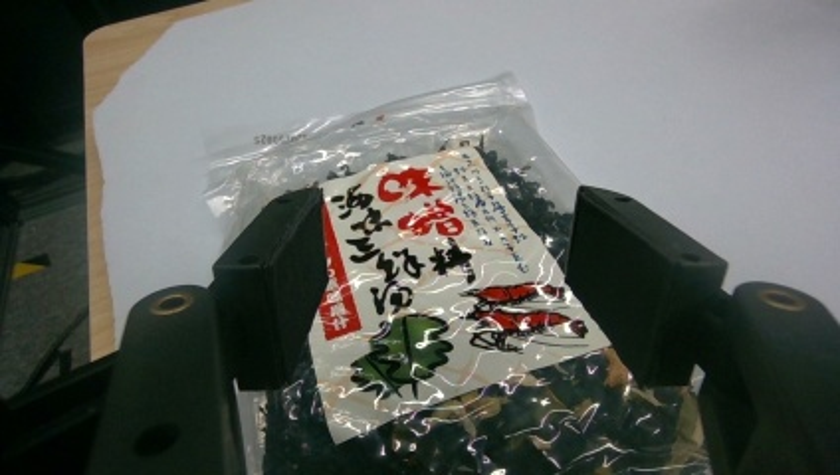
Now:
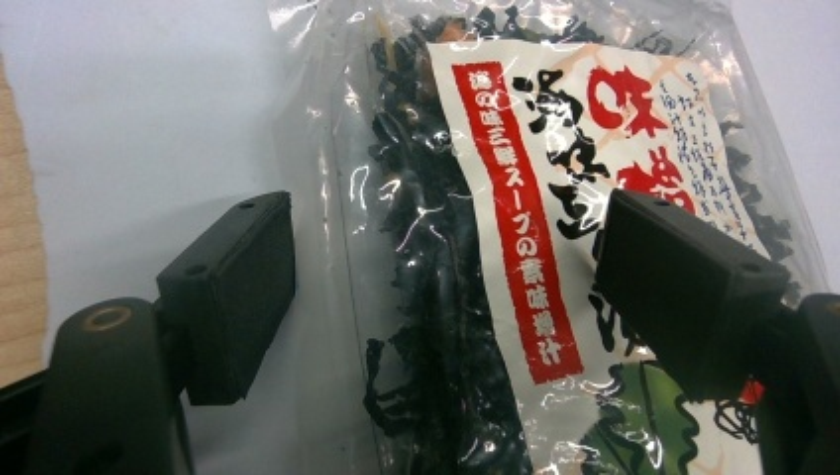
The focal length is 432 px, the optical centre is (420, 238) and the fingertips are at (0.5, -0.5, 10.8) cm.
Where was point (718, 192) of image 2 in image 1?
[491, 211]
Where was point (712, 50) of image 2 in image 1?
[495, 135]
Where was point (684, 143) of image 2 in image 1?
[459, 192]
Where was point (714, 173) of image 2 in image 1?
[488, 201]
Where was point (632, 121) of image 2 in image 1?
[412, 192]
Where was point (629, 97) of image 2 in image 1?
[410, 181]
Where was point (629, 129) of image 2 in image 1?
[408, 197]
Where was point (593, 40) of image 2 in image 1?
[385, 161]
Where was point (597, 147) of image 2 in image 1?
[382, 212]
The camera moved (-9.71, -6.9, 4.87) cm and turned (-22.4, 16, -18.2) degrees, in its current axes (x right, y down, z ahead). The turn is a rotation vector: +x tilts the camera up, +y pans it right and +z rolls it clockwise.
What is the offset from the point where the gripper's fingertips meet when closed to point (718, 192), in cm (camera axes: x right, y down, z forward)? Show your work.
Same point in image 1: (491, 211)
Lens distortion: small
Without the rotation = (491, 211) rotated by (22.4, -16, 18.2) degrees = (405, 38)
Shift in x = 405 - 718 = -313 px
Pixels from centre = 405 - 420 = -15 px
Depth = (focal length · move right - pixels from centre · move ahead) / shift = (432 · (-9.71) - (-15) · 4.87) / (-313) = (-4194.72 - (-73.05)) / (-313) = -4121.67 / (-313) = 13.2 cm
Right of the camera = (x - centre x) · depth / focal length = (718 - 420) · 13.2 / 432 = 9.1 cm
Down from the camera = (y - centre y) · depth / focal length = (192 - 238) · 13.2 / 432 = -1.4 cm
From the fingertips = (right, down, depth) - fingertips = (9.1, -1.4, 13.2) - (0.5, -0.5, 10.8) = (8.6, -0.9, 2.4) cm
Is that point where the fingertips would close? no
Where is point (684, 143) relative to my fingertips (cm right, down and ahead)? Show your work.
Same point in image 1: (459, 192)
Lens distortion: small
Without the rotation = (459, 192) rotated by (22.4, -16, 18.2) degrees = (379, 1)
Shift in x = 379 - 684 = -305 px
Pixels from centre = 379 - 420 = -41 px
Depth = (focal length · move right - pixels from centre · move ahead) / shift = (432 · (-9.71) - (-41) · 4.87) / (-305) = (-4194.72 - (-199.67)) / (-305) = -3995.05 / (-305) = 13.1 cm
Right of the camera = (x - centre x) · depth / focal length = (684 - 420) · 13.1 / 432 = 8.0 cm
Down from the camera = (y - centre y) · depth / focal length = (143 - 238) · 13.1 / 432 = -2.9 cm
From the fingertips = (right, down, depth) - fingertips = (8.0, -2.9, 13.1) - (0.5, -0.5, 10.8) = (7.5, -2.4, 2.3) cm
Is that point where the fingertips would close? no
